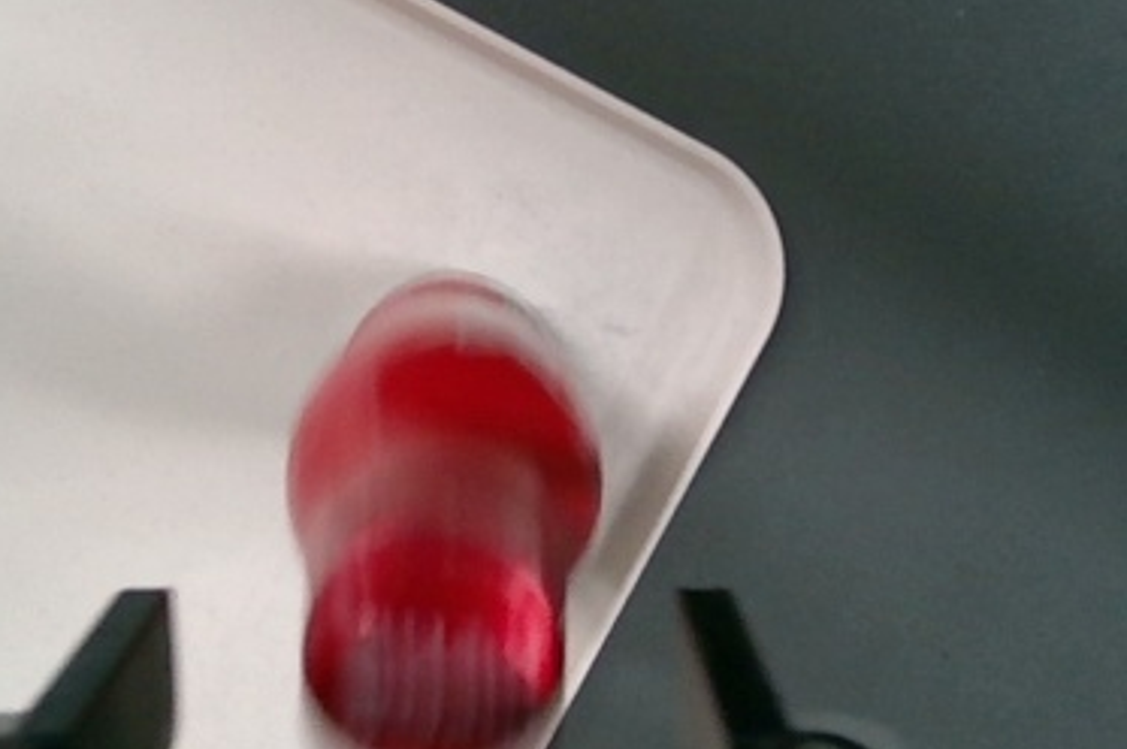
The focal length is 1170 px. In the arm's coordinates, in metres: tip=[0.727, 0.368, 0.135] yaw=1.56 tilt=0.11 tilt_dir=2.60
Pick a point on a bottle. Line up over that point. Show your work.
Bottle: at (445, 475)
Going straight down, the gripper lands at: (409, 636)
Error right in the image: about 0.005 m
Error up in the image: about 0.026 m
Image right, in the arm's axes = (cos(yaw), sin(yaw)) = (cos(1.56), sin(1.56)) = (0.011, 1.000)
Image up, in the arm's axes = (-sin(yaw), cos(yaw)) = (-1.000, 0.011)
Move = error right * image right + error up * image up = 0.005 * (0.011, 1.000) + 0.026 * (-1.000, 0.011) = (-0.026, 0.005) m
New position = tip + move = (0.727, 0.368) + (-0.026, 0.005) = (0.701, 0.373) m
Distance to move = sqrt((-0.026)^2 + 0.005^2) = 0.026 m
Lined up to begin with (within 0.02 m)? 0.026 >= 0.02, so no
